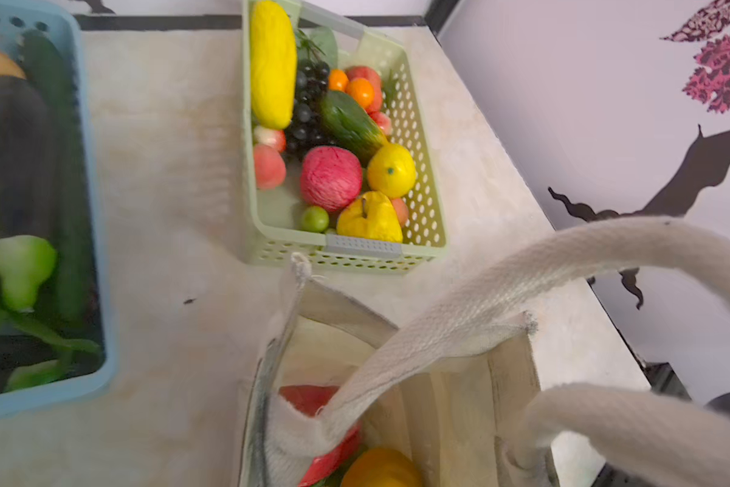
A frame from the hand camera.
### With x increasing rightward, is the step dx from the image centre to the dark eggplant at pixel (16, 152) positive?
no

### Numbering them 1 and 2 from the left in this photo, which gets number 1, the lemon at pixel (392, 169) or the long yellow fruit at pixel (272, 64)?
the long yellow fruit

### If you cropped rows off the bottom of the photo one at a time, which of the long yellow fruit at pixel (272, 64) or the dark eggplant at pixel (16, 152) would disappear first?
the dark eggplant

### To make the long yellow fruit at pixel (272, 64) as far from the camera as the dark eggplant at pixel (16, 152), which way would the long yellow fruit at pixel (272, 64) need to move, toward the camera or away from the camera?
toward the camera

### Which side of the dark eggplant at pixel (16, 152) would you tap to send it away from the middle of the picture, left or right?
right

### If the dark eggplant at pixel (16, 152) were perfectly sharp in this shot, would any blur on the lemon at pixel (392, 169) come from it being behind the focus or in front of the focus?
behind the focus

